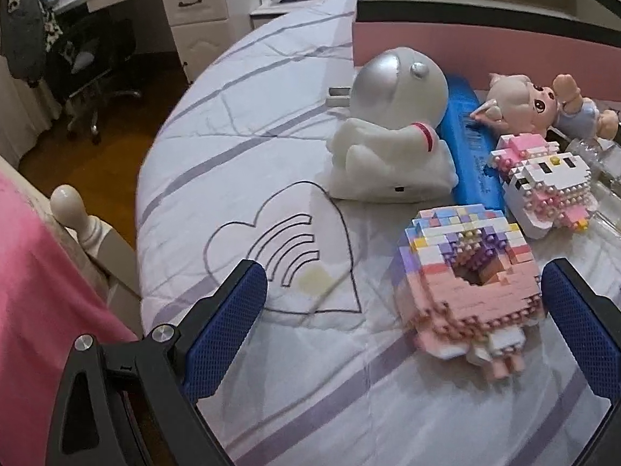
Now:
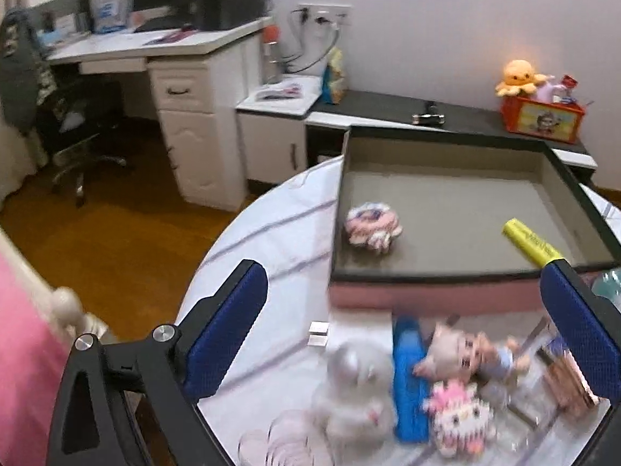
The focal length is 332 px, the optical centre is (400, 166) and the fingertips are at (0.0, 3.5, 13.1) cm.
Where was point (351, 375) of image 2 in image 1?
[385, 82]
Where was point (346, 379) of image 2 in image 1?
[378, 91]
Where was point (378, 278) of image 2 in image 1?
[418, 7]
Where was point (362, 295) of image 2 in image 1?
[396, 39]
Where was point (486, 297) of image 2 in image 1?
[547, 53]
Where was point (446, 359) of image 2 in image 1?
[514, 94]
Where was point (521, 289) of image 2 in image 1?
[584, 53]
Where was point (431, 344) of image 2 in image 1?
[490, 90]
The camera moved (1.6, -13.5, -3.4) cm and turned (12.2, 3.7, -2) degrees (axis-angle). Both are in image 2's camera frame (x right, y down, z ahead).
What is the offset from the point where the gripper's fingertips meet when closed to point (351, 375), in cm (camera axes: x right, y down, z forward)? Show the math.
Match in image 1: (385, 82)
Lens distortion: too large to triangulate
Depth by eye ≈ 16.9 cm
Right of the camera ≈ -2.9 cm
Down from the camera ≈ 12.5 cm
Offset = (right, down, depth) - fingertips = (-2.9, 12.5, 16.9) - (0.0, 3.5, 13.1) = (-2.9, 9.0, 3.8) cm
Would closing now pinch that exact spot? no
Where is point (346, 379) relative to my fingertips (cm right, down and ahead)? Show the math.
Match in image 1: (378, 91)
Lens distortion: too large to triangulate
Depth by eye ≈ 16.9 cm
Right of the camera ≈ -3.3 cm
Down from the camera ≈ 12.9 cm
Offset = (right, down, depth) - fingertips = (-3.3, 12.9, 16.9) - (0.0, 3.5, 13.1) = (-3.3, 9.4, 3.8) cm
Would closing now pinch that exact spot? no
